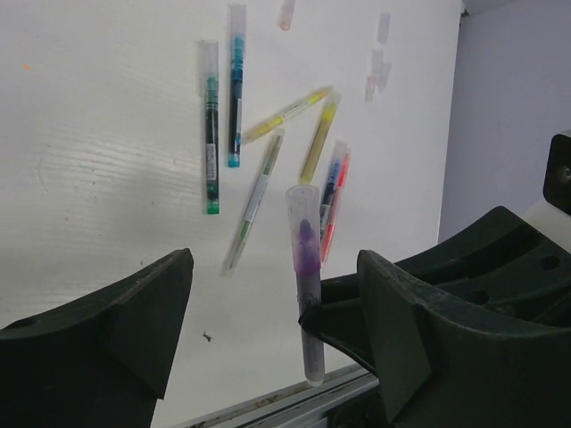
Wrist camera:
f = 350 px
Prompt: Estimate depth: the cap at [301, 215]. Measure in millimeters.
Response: 144 millimeters

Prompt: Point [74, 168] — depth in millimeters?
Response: 219 millimeters

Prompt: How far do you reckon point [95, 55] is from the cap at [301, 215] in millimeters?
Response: 184 millimeters

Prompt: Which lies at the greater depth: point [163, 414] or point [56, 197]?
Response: point [56, 197]

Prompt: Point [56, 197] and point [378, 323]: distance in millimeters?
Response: 207 millimeters

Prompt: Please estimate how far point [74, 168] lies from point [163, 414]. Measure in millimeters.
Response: 176 millimeters

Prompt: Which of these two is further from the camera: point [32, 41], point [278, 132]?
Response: point [278, 132]

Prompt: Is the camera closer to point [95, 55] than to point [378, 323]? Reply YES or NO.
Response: NO

